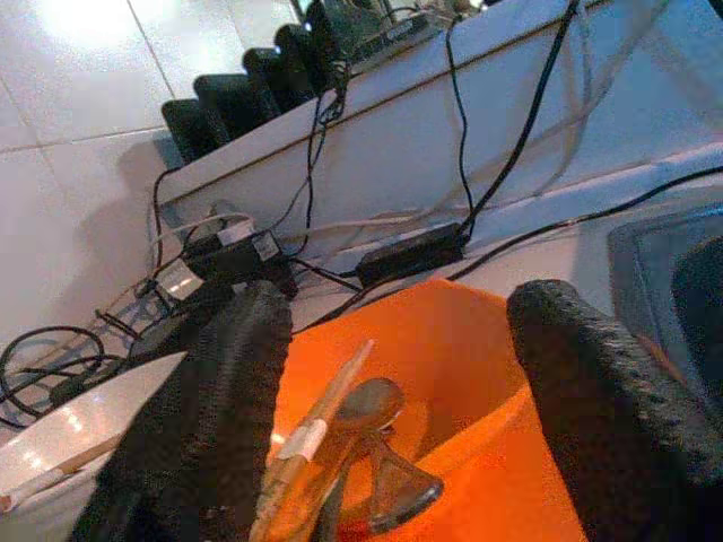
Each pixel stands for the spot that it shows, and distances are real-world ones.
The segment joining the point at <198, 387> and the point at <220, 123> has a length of 69 centimetres.
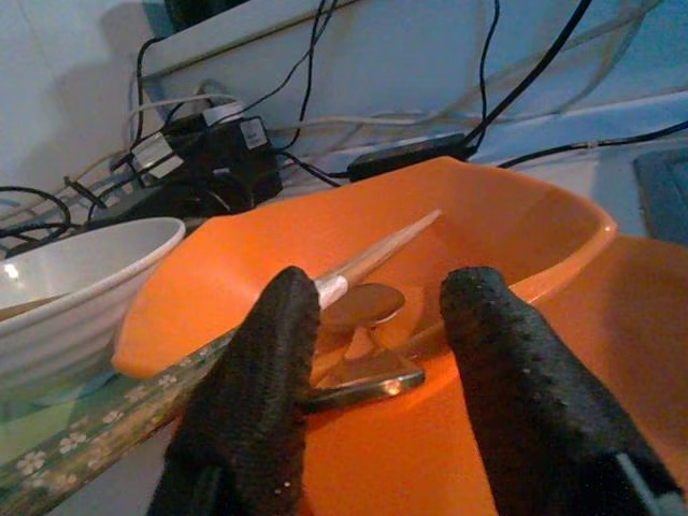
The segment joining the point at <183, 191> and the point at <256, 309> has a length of 39 centimetres.
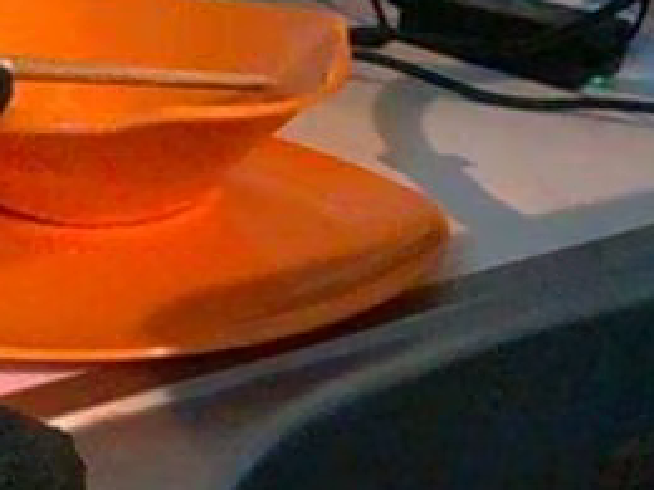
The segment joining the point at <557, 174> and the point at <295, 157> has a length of 12 centimetres.
